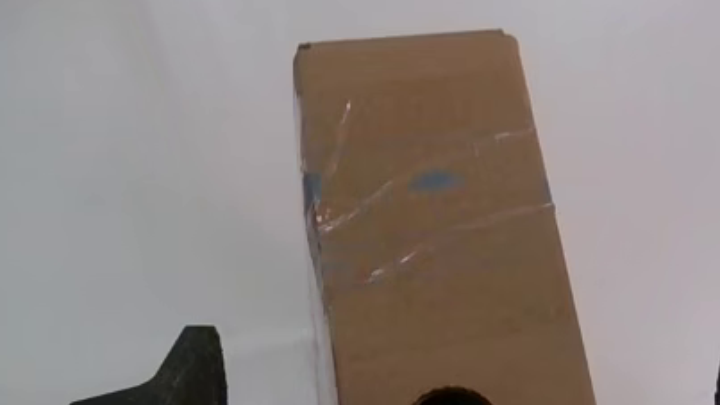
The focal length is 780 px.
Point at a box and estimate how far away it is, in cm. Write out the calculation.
Location: (451, 355)
Edge pixels: (335, 373), (580, 346)
Size in the image = √((580 − 335)² + (373 − 346)²) = 246 px
Actual size ≈ 4.8 cm
Distance from the camera = focal length × actual size / size in the image = 780 × 4.8 / 246 = 15.2 cm
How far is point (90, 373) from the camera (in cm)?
36.8
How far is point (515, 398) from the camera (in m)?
0.148
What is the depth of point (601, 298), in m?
0.396
